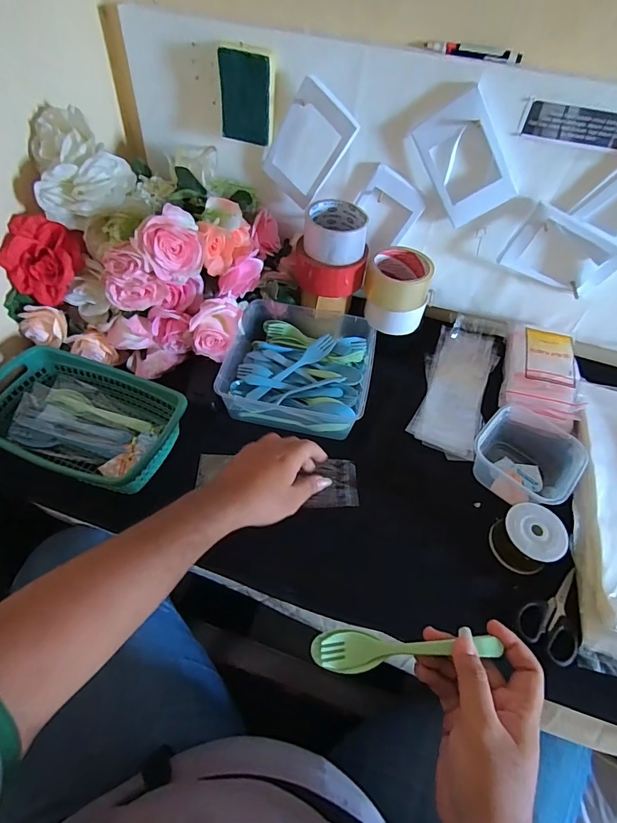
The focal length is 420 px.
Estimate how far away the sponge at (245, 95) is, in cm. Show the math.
Edge pixels: (244, 48), (244, 143)
Physical span ≈ 12.6 cm
Span in the image = 143 - 48 = 95 px
Distance from the camera = focal length * physical span / span in the image = 420 * 12.6 / 95 = 55.7 cm
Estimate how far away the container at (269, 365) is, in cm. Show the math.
Edge pixels: (221, 365), (368, 393)
Physical span ≈ 22.3 cm
Span in the image = sqrt((368 - 221)^2 + (393 - 365)^2) = 150 px
Distance from the camera = focal length * physical span / span in the image = 420 * 22.3 / 150 = 62.4 cm
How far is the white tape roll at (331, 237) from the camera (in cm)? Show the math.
Edge pixels: (335, 199), (335, 266)
Physical span ≈ 9.5 cm
Span in the image = 266 - 199 = 67 px
Distance from the camera = focal length * physical span / span in the image = 420 * 9.5 / 67 = 59.6 cm
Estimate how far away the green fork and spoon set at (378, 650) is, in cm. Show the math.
Edge pixels: (310, 652), (503, 652)
Physical span ≈ 16.0 cm
Span in the image = 503 - 310 = 193 px
Distance from the camera = focal length * physical span / span in the image = 420 * 16.0 / 193 = 34.8 cm
